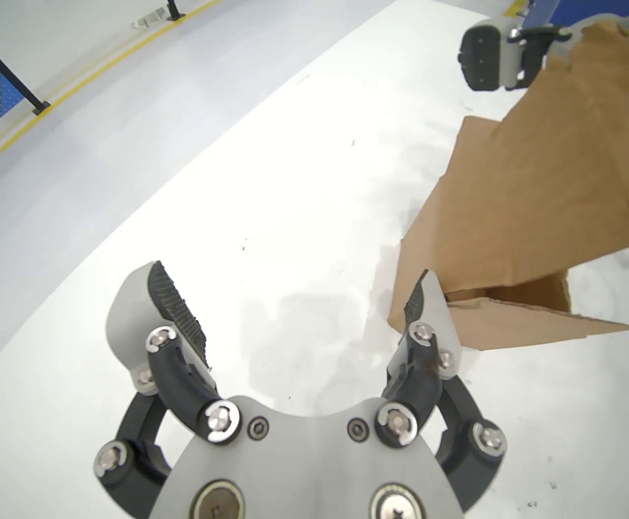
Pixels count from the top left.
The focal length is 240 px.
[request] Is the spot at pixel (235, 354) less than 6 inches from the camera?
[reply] Nope.
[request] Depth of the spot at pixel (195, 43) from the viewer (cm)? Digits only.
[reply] 168.0
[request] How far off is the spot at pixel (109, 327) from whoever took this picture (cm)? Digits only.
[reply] 7.2
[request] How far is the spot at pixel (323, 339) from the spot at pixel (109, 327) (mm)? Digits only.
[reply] 150
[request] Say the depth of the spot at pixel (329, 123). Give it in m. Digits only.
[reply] 0.289
